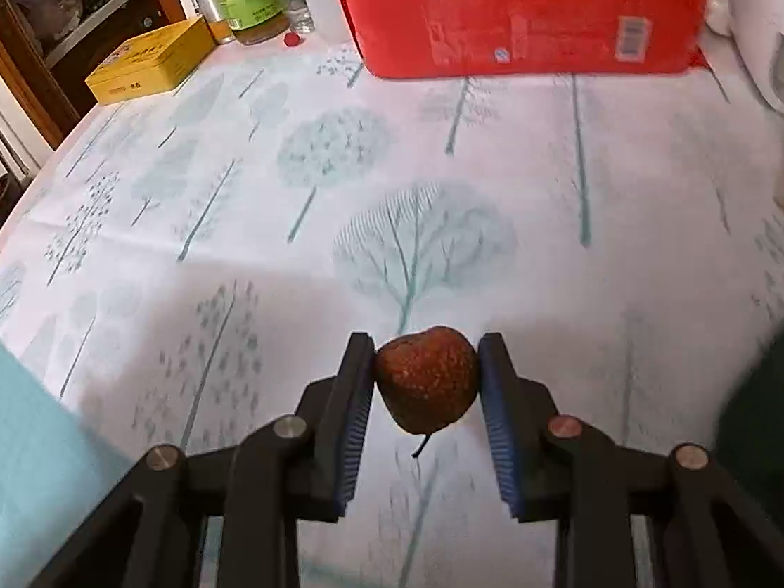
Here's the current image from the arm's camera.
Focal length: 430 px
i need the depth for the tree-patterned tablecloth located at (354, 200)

About 263 millimetres

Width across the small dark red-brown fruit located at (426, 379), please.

About 29 millimetres

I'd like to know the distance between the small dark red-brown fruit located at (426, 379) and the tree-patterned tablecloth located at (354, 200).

About 174 millimetres

